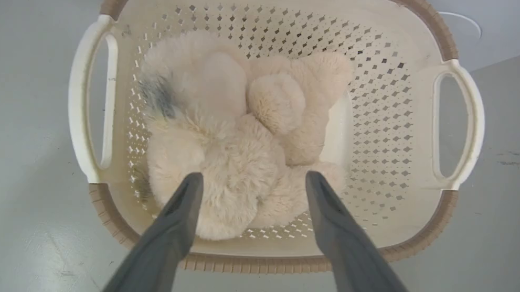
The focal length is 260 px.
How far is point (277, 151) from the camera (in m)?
0.200
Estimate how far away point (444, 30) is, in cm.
21.9
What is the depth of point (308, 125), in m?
0.232
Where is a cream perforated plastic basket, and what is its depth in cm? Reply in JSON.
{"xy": [368, 20], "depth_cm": 24.3}
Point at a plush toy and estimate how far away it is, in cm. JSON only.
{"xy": [219, 137], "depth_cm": 15.1}
